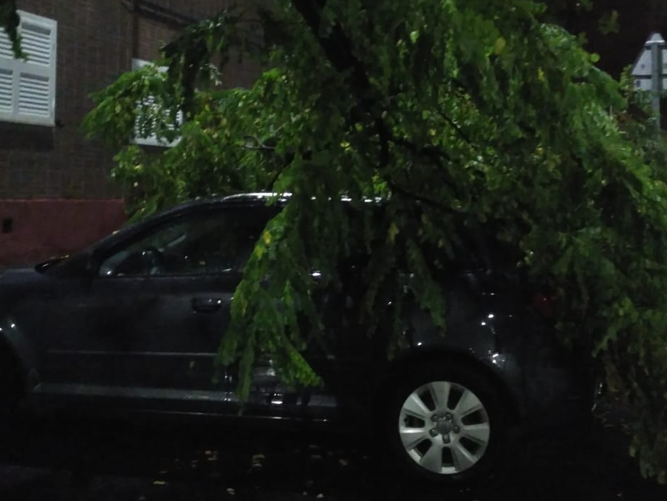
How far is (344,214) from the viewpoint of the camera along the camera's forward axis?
490 centimetres

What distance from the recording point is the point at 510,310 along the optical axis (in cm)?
528

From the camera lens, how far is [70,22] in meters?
13.0

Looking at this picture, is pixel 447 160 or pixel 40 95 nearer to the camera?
pixel 447 160

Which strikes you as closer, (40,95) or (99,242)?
(99,242)

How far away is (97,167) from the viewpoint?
1394 centimetres

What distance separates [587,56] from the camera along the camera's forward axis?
16.2 feet

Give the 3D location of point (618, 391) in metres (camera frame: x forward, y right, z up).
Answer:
(5.23, 1.50, -0.74)

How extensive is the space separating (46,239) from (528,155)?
898 cm

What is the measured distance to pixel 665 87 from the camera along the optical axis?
33.7 feet

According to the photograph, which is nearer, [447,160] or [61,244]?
[447,160]

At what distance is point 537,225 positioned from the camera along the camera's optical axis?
509 centimetres

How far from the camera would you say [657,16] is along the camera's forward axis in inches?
1782

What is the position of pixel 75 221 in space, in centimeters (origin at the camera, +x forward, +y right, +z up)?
(1329, -348, 39)

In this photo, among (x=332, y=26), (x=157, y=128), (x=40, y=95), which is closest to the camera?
(x=332, y=26)

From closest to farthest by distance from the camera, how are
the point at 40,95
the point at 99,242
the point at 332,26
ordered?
the point at 332,26
the point at 99,242
the point at 40,95

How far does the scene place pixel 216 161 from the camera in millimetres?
7080

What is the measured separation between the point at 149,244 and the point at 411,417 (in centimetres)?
185

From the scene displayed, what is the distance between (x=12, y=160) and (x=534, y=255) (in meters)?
8.78

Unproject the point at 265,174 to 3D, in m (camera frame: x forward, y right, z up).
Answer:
(6.91, -0.48, 0.53)

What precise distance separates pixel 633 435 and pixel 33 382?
11.1 ft

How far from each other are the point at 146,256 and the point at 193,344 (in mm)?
659

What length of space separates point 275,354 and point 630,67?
232 inches
